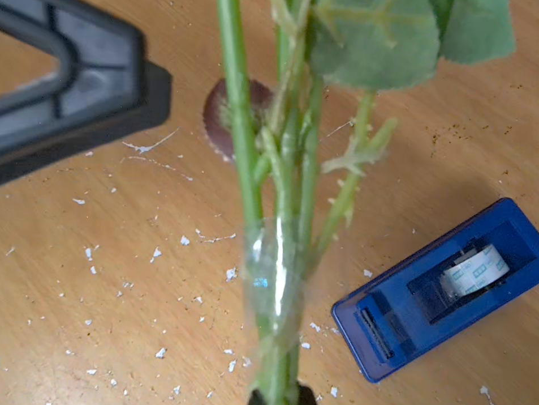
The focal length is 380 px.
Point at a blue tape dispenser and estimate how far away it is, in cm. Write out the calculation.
Position in the image: (491, 259)
Edge pixels: (350, 347), (536, 230)
Span in the image = √((536 − 350)² + (347 − 230)²) = 220 px
Physical span ≈ 15.6 cm
Distance = focal length × physical span / span in the image = 380 × 15.6 / 220 = 26.9 cm
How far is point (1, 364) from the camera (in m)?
0.300
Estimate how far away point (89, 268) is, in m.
0.327
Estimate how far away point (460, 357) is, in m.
0.302
